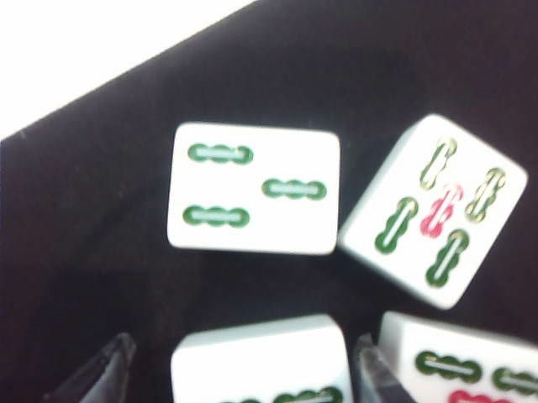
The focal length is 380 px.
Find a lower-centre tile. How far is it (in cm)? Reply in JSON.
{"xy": [261, 361], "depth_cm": 9.6}
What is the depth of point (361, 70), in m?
0.129
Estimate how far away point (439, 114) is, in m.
0.128
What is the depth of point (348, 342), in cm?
11.9
